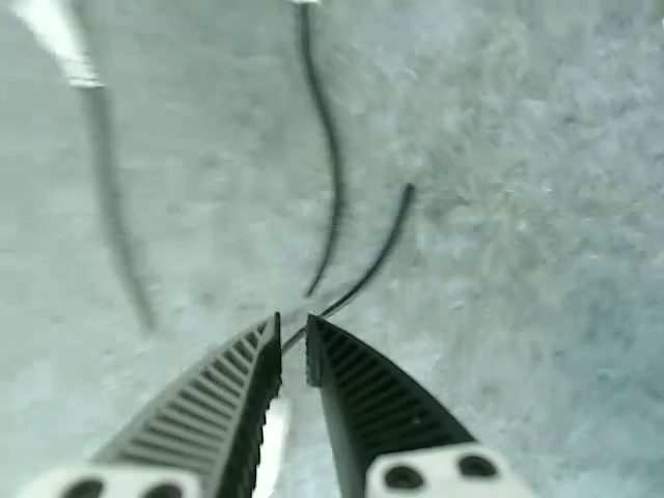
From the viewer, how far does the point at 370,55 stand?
0.198 meters

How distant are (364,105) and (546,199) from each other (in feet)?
0.287

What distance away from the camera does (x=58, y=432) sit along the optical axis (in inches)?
11.66

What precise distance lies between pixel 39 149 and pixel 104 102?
48 millimetres

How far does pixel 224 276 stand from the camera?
0.793 ft

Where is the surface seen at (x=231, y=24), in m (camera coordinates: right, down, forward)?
(-0.043, -0.098, 0.205)

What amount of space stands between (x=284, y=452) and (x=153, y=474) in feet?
0.674

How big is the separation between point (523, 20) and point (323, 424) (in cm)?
21.1

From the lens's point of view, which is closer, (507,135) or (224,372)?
(224,372)

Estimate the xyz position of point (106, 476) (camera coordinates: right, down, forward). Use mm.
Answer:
(-34, 35, 72)

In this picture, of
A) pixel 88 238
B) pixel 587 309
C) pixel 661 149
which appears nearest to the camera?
pixel 661 149

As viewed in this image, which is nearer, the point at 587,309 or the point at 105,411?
the point at 587,309

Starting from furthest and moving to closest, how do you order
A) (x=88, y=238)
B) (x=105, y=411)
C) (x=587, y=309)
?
(x=105, y=411) > (x=88, y=238) > (x=587, y=309)

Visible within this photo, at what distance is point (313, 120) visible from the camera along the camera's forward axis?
210mm

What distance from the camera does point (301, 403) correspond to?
0.252 metres

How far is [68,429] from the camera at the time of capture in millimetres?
293

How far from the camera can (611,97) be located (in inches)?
7.26

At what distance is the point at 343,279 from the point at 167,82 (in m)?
0.124

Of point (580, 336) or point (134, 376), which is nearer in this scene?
point (580, 336)

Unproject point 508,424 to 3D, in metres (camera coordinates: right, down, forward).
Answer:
(0.087, 0.086, 0.230)

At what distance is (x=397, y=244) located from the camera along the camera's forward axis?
0.714 ft

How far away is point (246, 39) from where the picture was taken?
206 mm

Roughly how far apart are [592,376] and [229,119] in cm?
20.5
